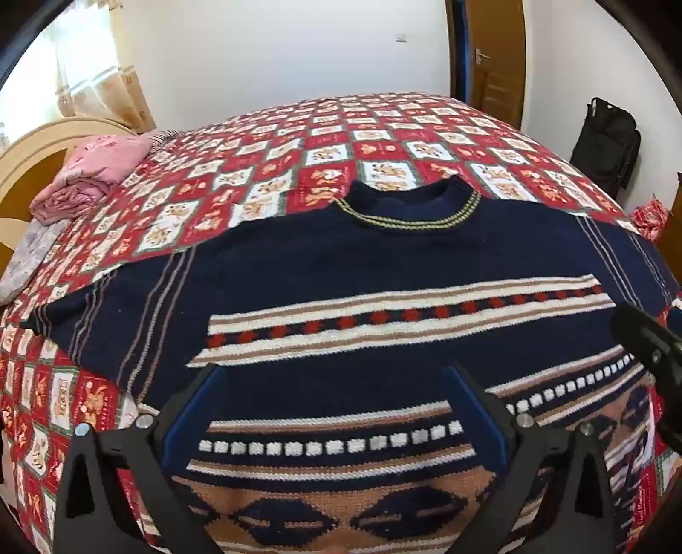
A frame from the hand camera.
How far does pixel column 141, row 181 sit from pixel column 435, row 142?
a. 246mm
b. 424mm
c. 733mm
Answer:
c. 733mm
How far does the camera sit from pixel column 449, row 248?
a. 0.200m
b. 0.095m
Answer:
a. 0.200m
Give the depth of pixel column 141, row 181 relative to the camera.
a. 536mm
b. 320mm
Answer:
a. 536mm
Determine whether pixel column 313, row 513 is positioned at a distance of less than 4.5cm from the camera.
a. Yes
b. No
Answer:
b. No
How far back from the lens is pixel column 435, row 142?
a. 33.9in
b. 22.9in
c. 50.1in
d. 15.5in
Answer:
d. 15.5in
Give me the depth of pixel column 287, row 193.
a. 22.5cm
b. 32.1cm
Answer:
b. 32.1cm
